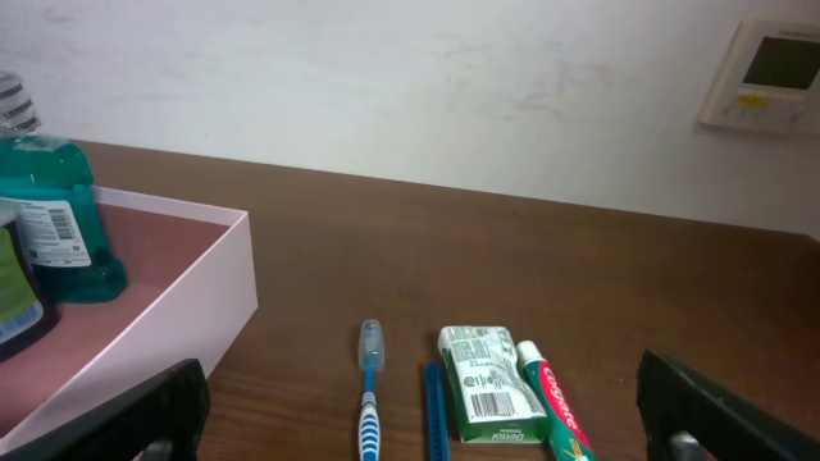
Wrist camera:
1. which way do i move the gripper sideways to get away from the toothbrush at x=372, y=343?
right
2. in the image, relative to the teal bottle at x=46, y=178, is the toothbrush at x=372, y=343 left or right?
right
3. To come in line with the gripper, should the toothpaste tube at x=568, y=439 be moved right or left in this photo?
left
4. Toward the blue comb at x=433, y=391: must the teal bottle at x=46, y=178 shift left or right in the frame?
right
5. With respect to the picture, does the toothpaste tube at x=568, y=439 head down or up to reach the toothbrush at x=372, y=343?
up
